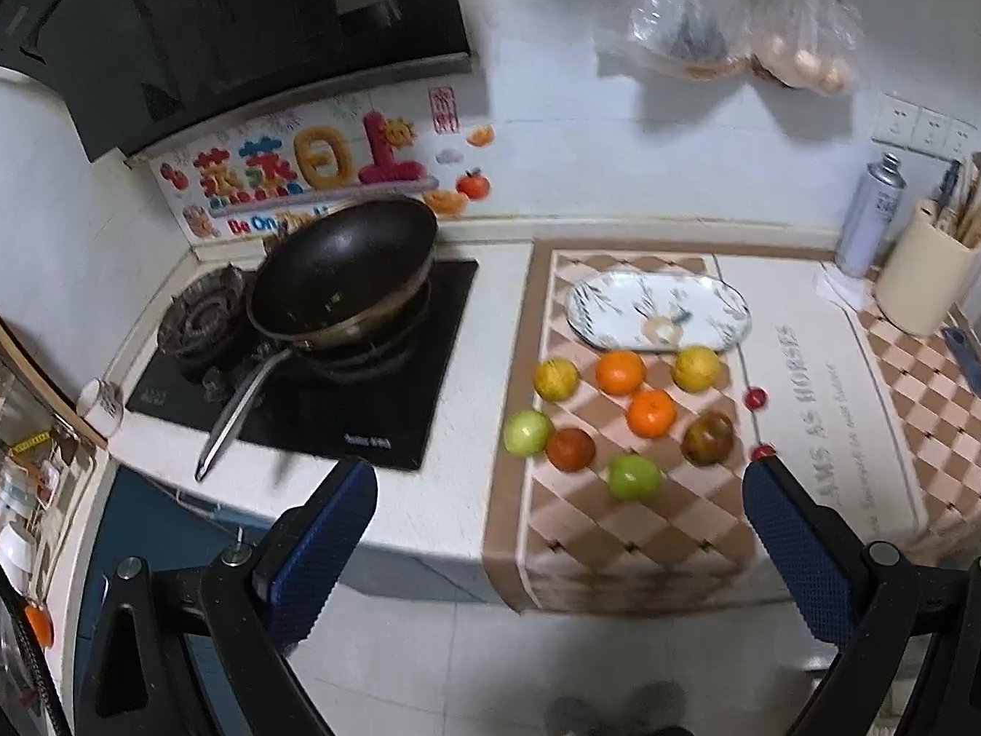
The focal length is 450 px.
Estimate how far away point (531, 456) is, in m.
0.509
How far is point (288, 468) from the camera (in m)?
0.509
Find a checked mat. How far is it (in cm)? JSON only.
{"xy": [627, 533], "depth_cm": 44.9}
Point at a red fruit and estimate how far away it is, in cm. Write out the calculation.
Position in the image: (570, 448)
Edge pixels: (545, 450), (596, 450)
Size in the image = 596 − 545 = 51 px
True size ≈ 5.8 cm
Distance = focal length × true size / size in the image = 450 × 5.8 / 51 = 51.2 cm
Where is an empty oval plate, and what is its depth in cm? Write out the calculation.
Position in the image: (656, 310)
Edge pixels: (563, 306), (750, 315)
Size in the image = √((750 − 563)² + (315 − 306)²) = 187 px
True size ≈ 28.2 cm
Distance = focal length × true size / size in the image = 450 × 28.2 / 187 = 67.9 cm
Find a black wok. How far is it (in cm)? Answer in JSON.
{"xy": [343, 266], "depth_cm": 67.5}
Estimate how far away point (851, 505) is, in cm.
43.3
